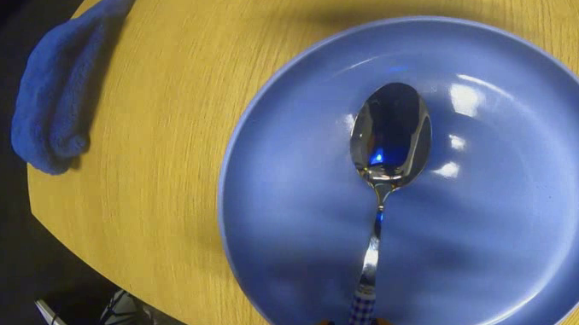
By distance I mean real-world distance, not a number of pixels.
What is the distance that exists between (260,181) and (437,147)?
0.091 metres

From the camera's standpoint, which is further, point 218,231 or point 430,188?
point 218,231

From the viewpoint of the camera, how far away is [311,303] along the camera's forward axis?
13.8cm

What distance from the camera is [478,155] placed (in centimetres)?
11.8

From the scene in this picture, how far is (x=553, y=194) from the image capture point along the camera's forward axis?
101 millimetres

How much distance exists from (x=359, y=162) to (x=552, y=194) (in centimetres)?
11.1

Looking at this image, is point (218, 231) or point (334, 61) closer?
point (334, 61)

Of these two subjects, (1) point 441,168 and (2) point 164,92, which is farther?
(2) point 164,92

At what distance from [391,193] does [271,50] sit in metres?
0.116

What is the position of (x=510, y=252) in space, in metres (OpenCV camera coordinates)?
(0.121, 0.053, 0.111)

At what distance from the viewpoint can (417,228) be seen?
130mm

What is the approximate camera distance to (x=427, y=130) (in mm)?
114

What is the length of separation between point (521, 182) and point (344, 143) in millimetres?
98

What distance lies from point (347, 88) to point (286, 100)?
0.030 metres

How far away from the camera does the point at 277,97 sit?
4.89 inches

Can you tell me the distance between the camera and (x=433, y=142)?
0.127 m

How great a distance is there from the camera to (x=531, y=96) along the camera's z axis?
101mm

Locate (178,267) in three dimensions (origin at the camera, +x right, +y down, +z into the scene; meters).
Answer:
(-0.090, 0.086, 0.190)

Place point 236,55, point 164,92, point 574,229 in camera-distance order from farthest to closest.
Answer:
point 164,92 → point 236,55 → point 574,229

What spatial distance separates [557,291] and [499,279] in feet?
0.137

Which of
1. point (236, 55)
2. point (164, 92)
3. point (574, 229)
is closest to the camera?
point (574, 229)

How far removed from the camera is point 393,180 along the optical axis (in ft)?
0.391

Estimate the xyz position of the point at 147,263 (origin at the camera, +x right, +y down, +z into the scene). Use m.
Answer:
(-0.126, 0.088, 0.203)
